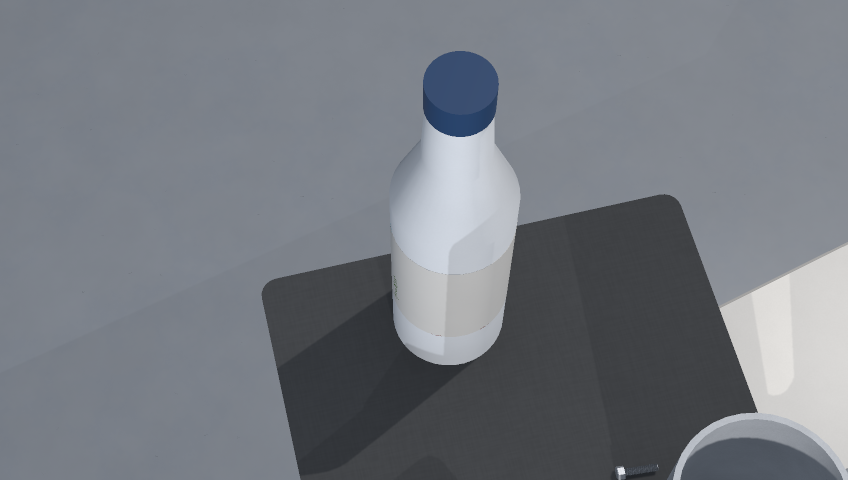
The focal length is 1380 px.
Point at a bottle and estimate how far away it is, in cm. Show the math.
Location: (453, 218)
Endpoints: (390, 208), (518, 208)
Span in the image = 518 - 390 = 128 px
True span: about 5.8 cm
Depth = focal length * true span / span in the image = 1380 * 5.8 / 128 = 62.5 cm
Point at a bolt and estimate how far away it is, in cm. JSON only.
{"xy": [634, 470], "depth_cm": 70.9}
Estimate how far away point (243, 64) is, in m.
1.54
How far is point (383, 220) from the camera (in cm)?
145.7
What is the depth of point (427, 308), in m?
0.68
